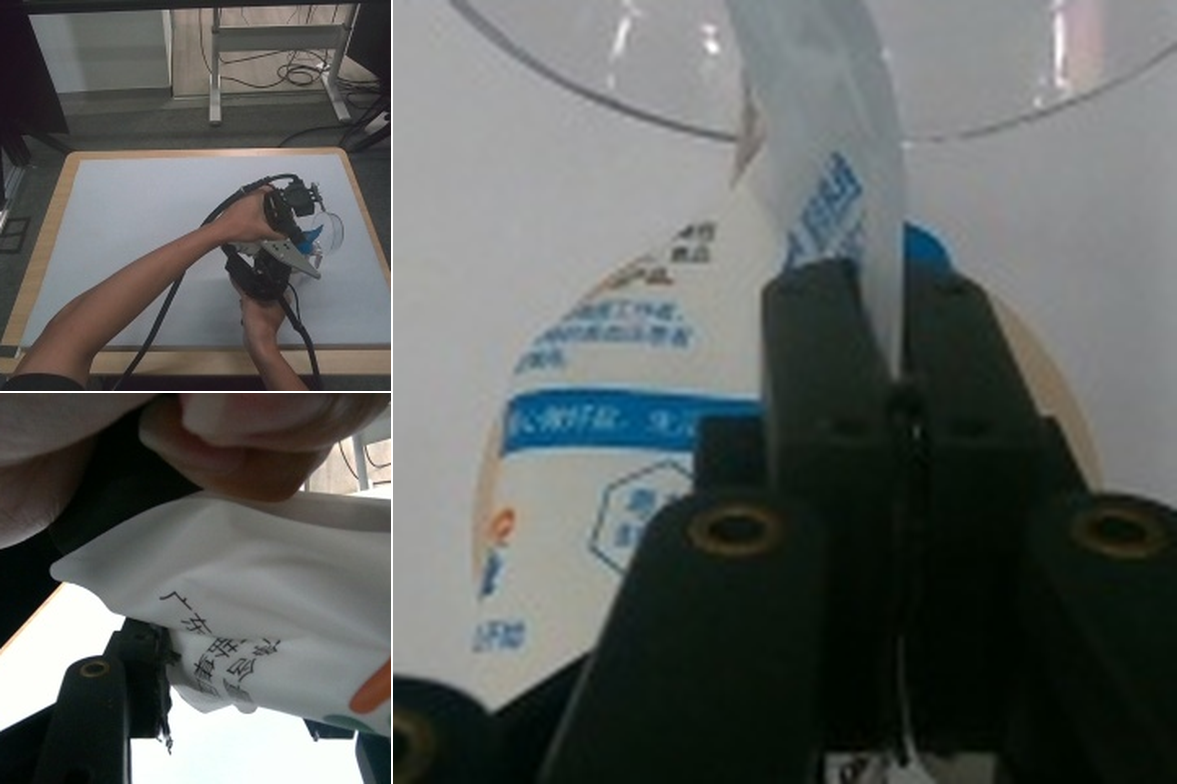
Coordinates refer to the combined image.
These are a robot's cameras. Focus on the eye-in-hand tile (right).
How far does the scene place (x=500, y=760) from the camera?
0.208 feet

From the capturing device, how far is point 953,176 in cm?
24.8

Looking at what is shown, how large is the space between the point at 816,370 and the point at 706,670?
1.48 inches

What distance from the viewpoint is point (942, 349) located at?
0.336 feet

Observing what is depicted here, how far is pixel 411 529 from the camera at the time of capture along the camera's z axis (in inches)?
9.15

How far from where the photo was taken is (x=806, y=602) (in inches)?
2.82

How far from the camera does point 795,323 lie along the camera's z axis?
0.111 m

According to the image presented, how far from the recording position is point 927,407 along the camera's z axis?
93mm

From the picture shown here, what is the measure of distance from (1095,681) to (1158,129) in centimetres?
21.0

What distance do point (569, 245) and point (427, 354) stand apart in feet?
0.123

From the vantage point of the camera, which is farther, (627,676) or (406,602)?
(406,602)

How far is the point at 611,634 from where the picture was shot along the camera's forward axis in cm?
6.9

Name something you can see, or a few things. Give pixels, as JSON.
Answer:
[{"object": "clear bowl", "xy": [538, 2]}, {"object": "pouch", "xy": [822, 192]}]

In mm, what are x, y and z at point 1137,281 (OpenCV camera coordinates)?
(77, -24, 248)

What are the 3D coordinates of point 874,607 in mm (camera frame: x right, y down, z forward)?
(7, 16, 88)

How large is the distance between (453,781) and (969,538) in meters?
0.042
